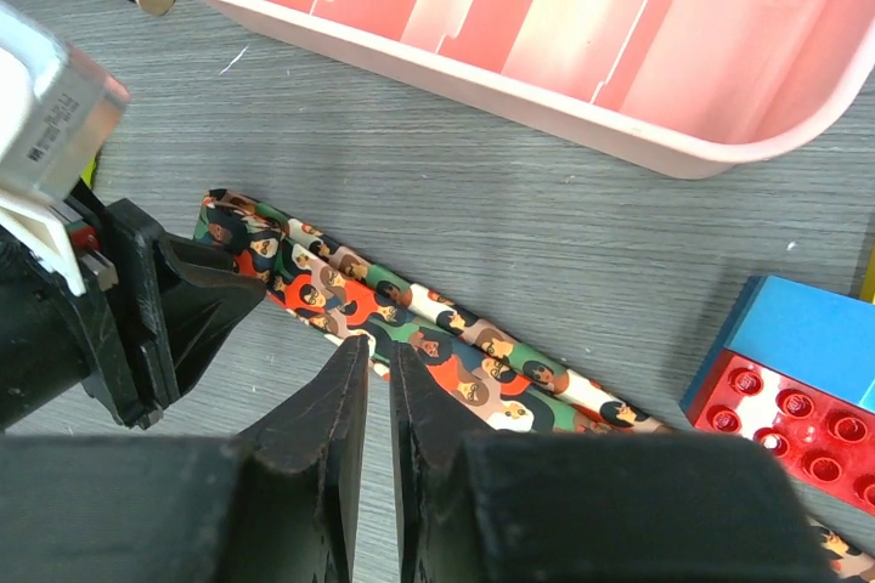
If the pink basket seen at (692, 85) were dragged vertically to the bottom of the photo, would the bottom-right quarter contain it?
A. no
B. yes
B.
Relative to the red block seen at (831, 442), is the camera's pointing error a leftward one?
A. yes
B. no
A.
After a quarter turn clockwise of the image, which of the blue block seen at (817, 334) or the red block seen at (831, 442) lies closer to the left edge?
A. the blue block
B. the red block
B.
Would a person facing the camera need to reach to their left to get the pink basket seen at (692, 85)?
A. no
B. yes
B.
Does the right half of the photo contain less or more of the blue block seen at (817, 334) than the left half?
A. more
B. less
A.
